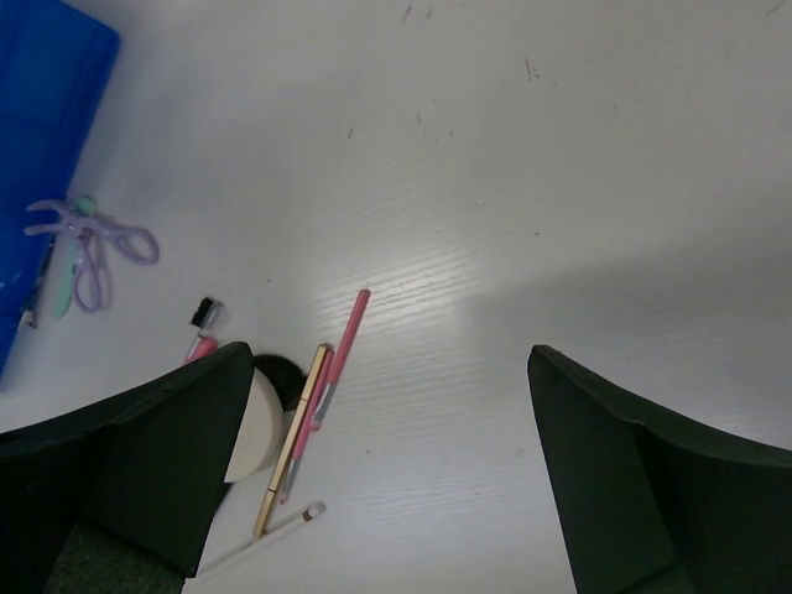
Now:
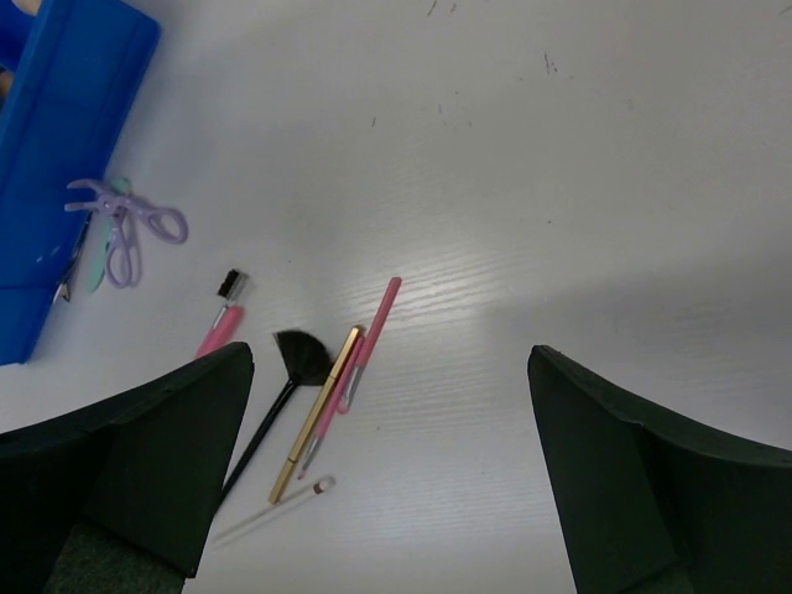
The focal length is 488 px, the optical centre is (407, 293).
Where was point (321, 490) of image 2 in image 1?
[310, 517]
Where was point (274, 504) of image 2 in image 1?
[259, 536]
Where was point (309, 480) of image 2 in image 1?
[296, 508]
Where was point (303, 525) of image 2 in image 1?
[293, 554]
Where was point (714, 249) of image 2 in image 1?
[706, 258]
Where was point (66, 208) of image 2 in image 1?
[26, 232]
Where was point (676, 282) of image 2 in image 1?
[668, 293]
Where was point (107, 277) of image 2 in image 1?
[74, 302]
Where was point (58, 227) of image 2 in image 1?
[20, 252]
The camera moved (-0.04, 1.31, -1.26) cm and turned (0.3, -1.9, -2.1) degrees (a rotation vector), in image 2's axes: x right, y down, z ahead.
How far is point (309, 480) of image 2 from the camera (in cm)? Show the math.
Match in image 1: (296, 508)
Lens distortion: small
Without the rotation = (296, 508) rotated by (-0.3, 1.9, 2.1) degrees = (305, 506)
Disparity in y = 506 - 480 = 26 px
Pixels from centre = 506 - 293 = 213 px
Depth = (focal length × move down - pixels from centre × move ahead) / disparity = (488 × 1.31 - 213 × (-1.26)) / 26 = (639.28 - (-268.38)) / 26 = 907.66 / 26 = 34.9 cm
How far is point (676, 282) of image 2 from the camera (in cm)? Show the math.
Match in image 1: (668, 293)
Lens distortion: small
Without the rotation = (668, 293) rotated by (-0.3, 1.9, 2.1) degrees = (689, 306)
Disparity in y = 306 - 282 = 24 px
Pixels from centre = 306 - 293 = 13 px
Depth = (focal length × move down - pixels from centre × move ahead) / disparity = (488 × 1.31 - 13 × (-1.26)) / 24 = (639.28 - (-16.38)) / 24 = 655.66 / 24 = 27.3 cm
